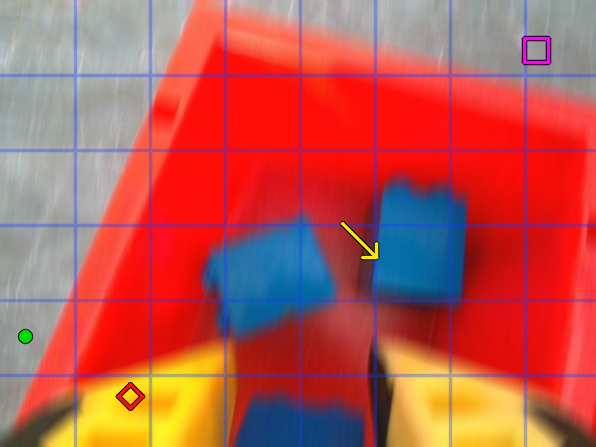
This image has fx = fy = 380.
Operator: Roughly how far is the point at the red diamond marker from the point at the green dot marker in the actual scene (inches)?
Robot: ~4.7 in
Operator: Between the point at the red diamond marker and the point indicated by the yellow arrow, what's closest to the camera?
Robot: The point at the red diamond marker
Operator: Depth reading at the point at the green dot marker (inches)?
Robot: ~6.1 in
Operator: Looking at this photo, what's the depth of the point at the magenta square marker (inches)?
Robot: ~7.6 in
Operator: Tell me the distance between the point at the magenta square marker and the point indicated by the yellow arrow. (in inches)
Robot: ~6.0 in
